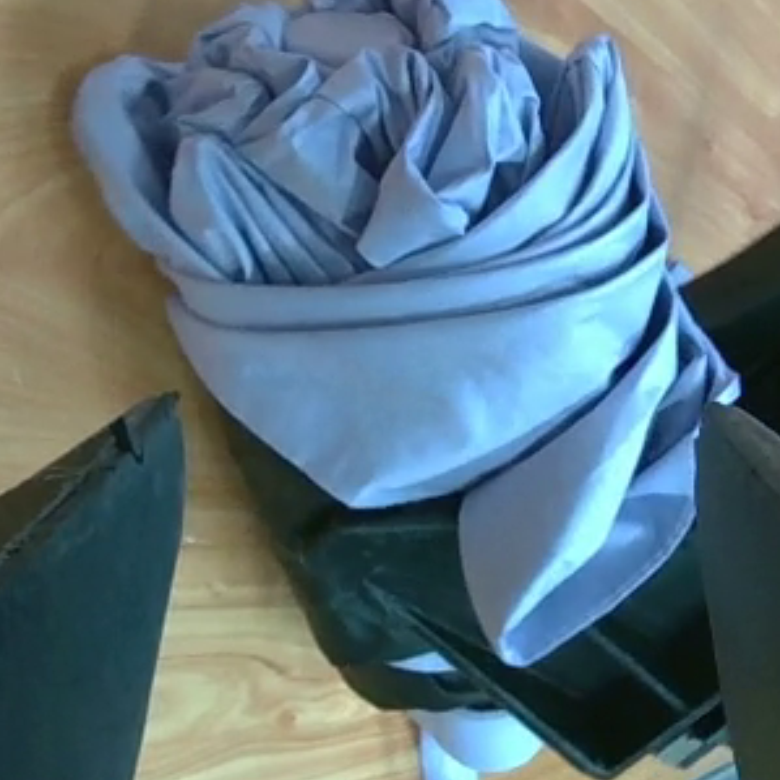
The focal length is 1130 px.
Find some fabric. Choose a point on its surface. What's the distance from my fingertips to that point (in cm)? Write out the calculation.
Where the fingertips would meet: pixel (437, 415), depth: about 14.9 cm
Fabric: pixel (369, 173), depth: about 17.5 cm
Ahead = object depth - fingertip depth = 17.5 - 14.9 = 2.6 cm
Right of the fingertips: about -1.1 cm
Down from the fingertips: about -3.4 cm
Total distance = sqrt(ahead^2 + right^2 + down^2) = sqrt(2.6^2 + (-1.1)^2 + (-3.4)^2) = 4.4 cm
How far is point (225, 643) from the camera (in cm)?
24.5
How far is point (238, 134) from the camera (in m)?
0.177
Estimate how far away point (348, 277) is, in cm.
17.9
